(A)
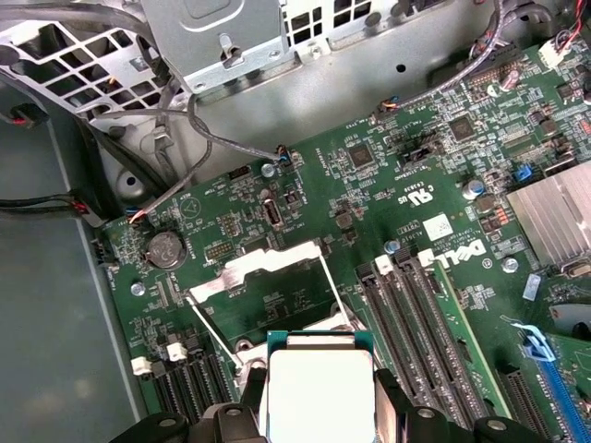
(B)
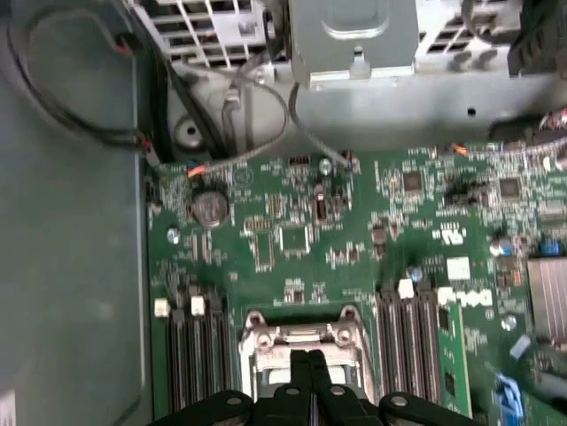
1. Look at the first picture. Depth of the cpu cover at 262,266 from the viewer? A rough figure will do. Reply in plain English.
It's roughly 202 millimeters from the lens.
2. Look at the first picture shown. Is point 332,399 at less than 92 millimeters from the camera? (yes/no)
no
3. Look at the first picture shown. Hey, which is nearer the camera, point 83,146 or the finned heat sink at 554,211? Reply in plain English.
The finned heat sink at 554,211 is closer to the camera.
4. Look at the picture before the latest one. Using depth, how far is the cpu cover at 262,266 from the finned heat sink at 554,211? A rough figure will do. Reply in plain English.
Somewhere around 154 millimeters.
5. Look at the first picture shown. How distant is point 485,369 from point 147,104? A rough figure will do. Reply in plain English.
They're about 233 millimeters apart.
